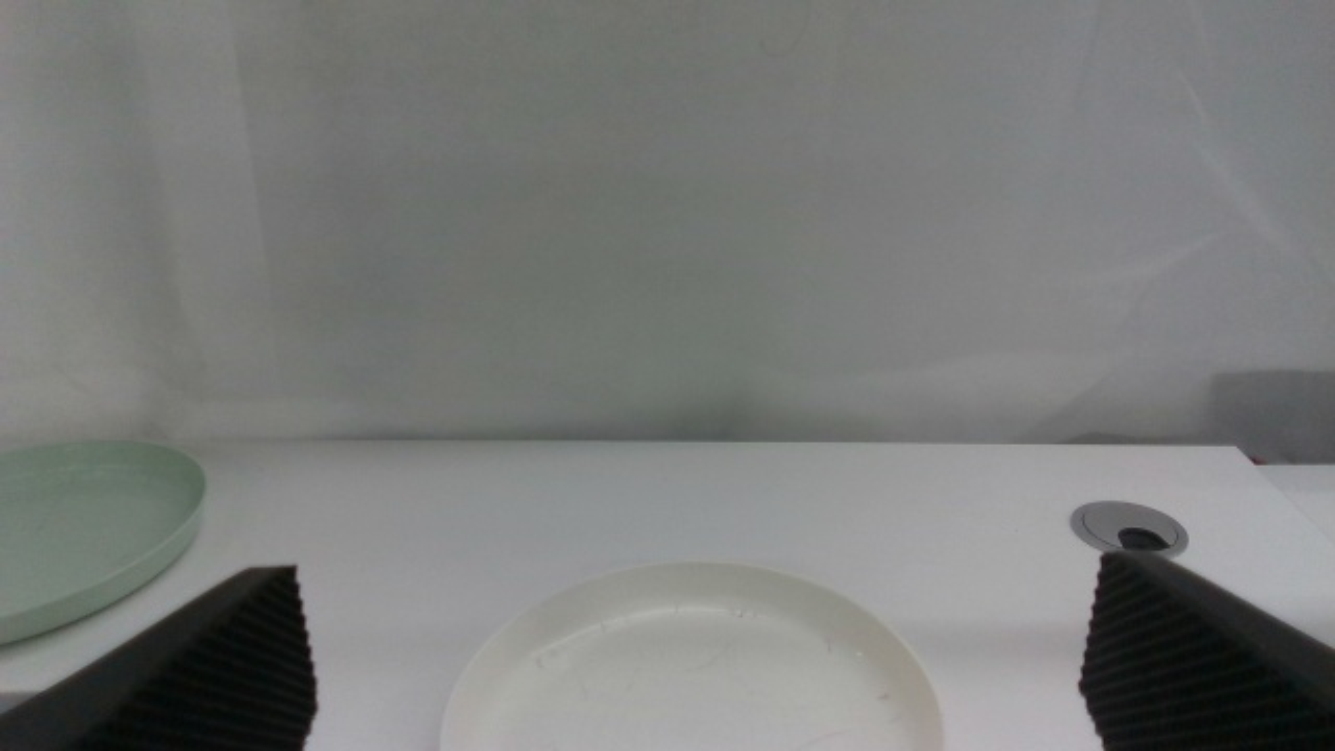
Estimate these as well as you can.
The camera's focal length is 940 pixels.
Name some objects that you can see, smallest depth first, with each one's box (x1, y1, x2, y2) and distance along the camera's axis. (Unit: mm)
1. white plate: [440, 563, 943, 751], 401 mm
2. light green plate: [0, 442, 204, 643], 525 mm

